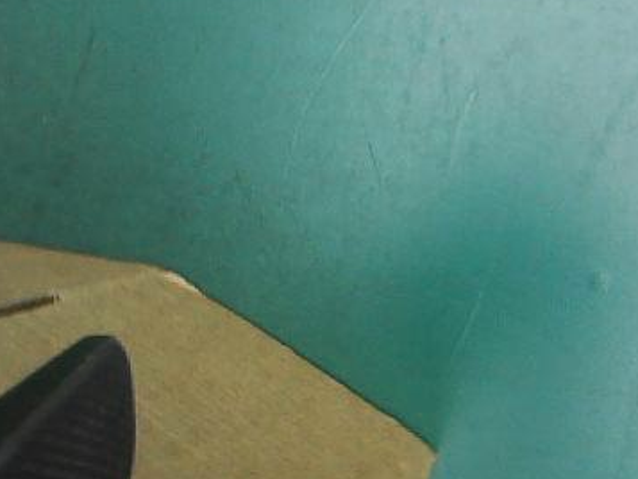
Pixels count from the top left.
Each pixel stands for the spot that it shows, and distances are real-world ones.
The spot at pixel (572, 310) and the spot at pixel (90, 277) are 14.2 cm apart.
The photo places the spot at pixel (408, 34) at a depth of 26.6 cm.
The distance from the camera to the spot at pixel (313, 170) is 27.5 cm.
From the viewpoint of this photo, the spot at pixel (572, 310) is 26.1 cm away.
